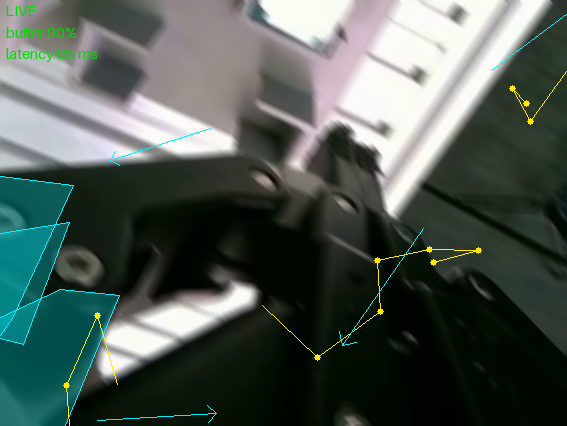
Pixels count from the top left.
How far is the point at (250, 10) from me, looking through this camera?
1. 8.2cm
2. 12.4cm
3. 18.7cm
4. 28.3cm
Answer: 4.
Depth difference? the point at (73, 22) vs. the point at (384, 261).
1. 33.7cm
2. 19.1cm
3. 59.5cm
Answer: 2.
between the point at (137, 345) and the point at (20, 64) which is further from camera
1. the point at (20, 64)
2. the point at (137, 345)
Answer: 2.
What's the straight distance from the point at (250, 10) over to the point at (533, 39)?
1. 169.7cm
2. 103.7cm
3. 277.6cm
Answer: 2.
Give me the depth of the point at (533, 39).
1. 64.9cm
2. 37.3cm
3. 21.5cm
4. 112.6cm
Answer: 4.
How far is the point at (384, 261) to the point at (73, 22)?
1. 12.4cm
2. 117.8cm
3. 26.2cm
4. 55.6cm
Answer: 3.
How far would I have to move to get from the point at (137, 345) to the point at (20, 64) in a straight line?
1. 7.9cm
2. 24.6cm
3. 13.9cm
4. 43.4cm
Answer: 2.
